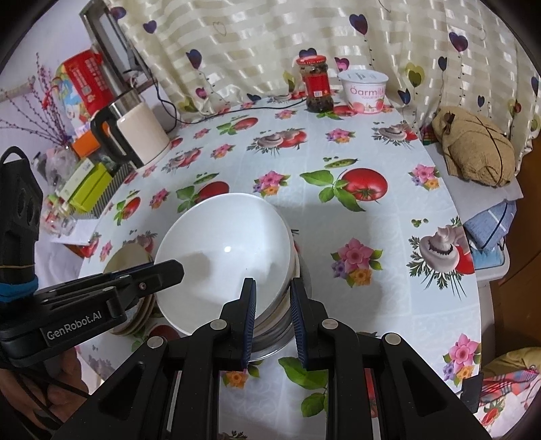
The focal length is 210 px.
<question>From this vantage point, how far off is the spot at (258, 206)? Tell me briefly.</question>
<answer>I'd estimate 6.3 inches.</answer>
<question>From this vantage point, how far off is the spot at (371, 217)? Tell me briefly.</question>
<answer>I'd estimate 9.3 inches.</answer>
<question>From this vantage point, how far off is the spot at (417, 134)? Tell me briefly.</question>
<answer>I'd estimate 18.3 inches.</answer>
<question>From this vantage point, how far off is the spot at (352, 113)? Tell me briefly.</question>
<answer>I'd estimate 15.4 inches.</answer>
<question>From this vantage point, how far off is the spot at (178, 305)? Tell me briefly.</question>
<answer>I'd estimate 5.8 inches.</answer>
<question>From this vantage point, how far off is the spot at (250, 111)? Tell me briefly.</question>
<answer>I'd estimate 20.5 inches.</answer>
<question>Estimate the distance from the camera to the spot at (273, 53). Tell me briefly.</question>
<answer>The camera is 16.1 inches from the spot at (273, 53).</answer>
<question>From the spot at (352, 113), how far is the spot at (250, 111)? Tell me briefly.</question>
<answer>They're about 11.2 inches apart.</answer>
